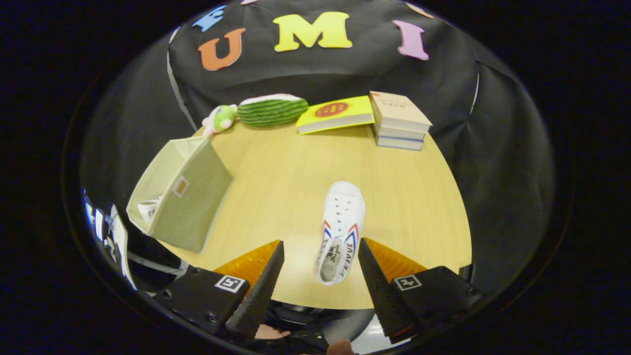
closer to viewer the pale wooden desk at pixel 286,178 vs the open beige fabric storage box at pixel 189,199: the open beige fabric storage box
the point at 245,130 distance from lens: 61.6 centimetres
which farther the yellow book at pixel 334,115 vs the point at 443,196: the yellow book at pixel 334,115
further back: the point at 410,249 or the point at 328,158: the point at 328,158
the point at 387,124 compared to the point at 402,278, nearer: the point at 402,278
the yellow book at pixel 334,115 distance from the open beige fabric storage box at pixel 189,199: 50.4 centimetres
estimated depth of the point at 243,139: 56.4 centimetres
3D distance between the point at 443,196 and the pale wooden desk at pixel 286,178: 43.4 centimetres
